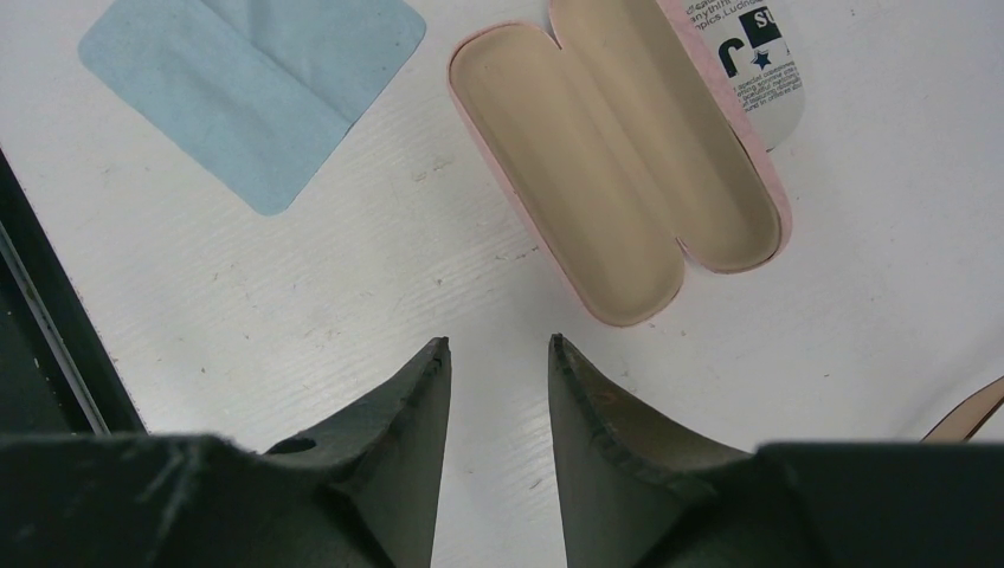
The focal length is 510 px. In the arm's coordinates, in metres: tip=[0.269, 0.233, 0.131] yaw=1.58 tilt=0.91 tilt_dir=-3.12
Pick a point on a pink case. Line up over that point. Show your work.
Pink case: pixel (617, 166)
Spot straight below the gripper: (498, 325)
Gap right in the image: about 0.063 m
Gap up in the image: about 0.082 m
Image right, in the arm's axes = (cos(yaw), sin(yaw)) = (cos(1.58), sin(1.58)) = (-0.009, 1.000)
Image up, in the arm's axes = (-sin(yaw), cos(yaw)) = (-1.000, -0.009)
Move = gap right * image right + gap up * image up = 0.063 * (-0.009, 1.000) + 0.082 * (-1.000, -0.009) = (-0.083, 0.062) m
New position = tip + move = (0.269, 0.233) + (-0.083, 0.062) = (0.186, 0.295) m
Length of the move = sqrt((-0.083)^2 + 0.062^2) = 0.104 m
Lined up already (within 0.02 m)? 0.104 >= 0.02, so no
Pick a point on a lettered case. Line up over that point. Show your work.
Lettered case: pixel (747, 60)
Spot straight below the gripper: (498, 325)
Gap right in the image: about 0.113 m
Gap up in the image: about 0.120 m
Image right, in the arm's axes = (cos(yaw), sin(yaw)) = (cos(1.58), sin(1.58)) = (-0.009, 1.000)
Image up, in the arm's axes = (-sin(yaw), cos(yaw)) = (-1.000, -0.009)
Move = gap right * image right + gap up * image up = 0.113 * (-0.009, 1.000) + 0.120 * (-1.000, -0.009) = (-0.121, 0.112) m
New position = tip + move = (0.269, 0.233) + (-0.121, 0.112) = (0.148, 0.345) m
Length of the move = sqrt((-0.121)^2 + 0.112^2) = 0.165 m
Lined up already (within 0.02 m)? 0.165 >= 0.02, so no
